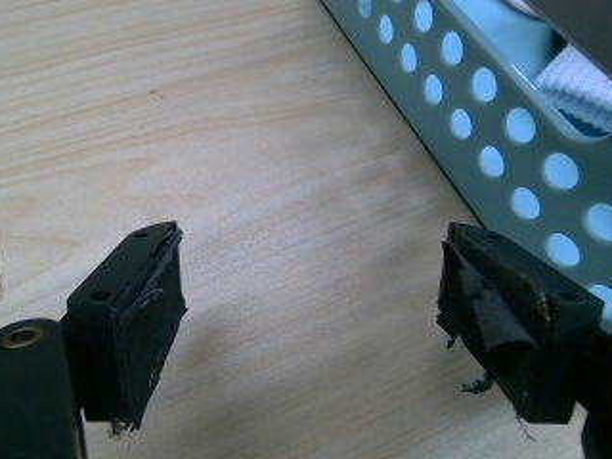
distance from camera to the surface at [440, 60], in mm? Return JSON.
Answer:
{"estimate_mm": 127}
Estimate the true distance between the basket wall seen at [523, 163] and the surface at [440, 60]. In mm, please. Return JSON.
Answer:
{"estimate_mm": 40}
is the surface at [43, 73] behind the basket wall seen at [523, 163] depth-wise
Return JSON.
Answer:
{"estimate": true}
Between the surface at [43, 73] and the surface at [371, 291], how far is it, in mm? Return JSON.
Answer:
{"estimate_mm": 153}
Which one is farther, camera-wise: the surface at [287, 108] or the surface at [39, 222]? Return JSON.
Answer:
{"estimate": "surface at [287, 108]"}
depth from camera for the surface at [230, 285]
In mm, please. Return JSON.
Answer:
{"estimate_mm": 129}
